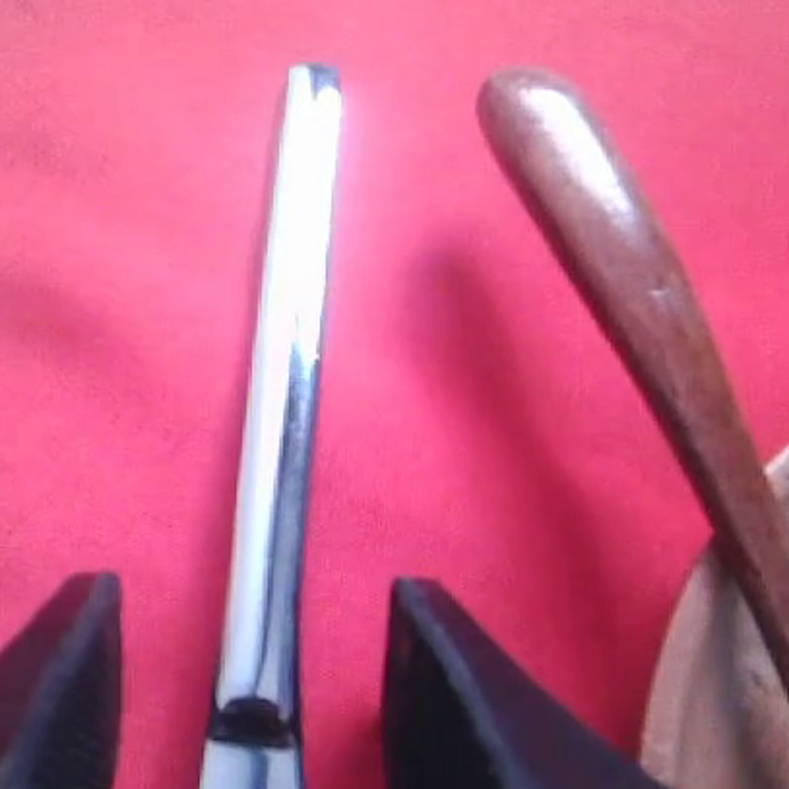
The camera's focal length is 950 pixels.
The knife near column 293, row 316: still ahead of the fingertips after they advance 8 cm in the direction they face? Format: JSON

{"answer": false}

